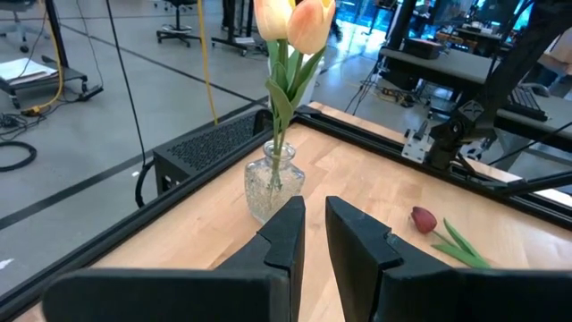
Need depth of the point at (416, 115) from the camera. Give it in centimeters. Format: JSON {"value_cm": 363}
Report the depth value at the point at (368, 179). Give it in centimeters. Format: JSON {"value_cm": 62}
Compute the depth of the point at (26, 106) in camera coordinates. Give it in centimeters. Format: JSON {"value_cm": 217}
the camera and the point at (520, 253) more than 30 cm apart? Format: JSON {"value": true}
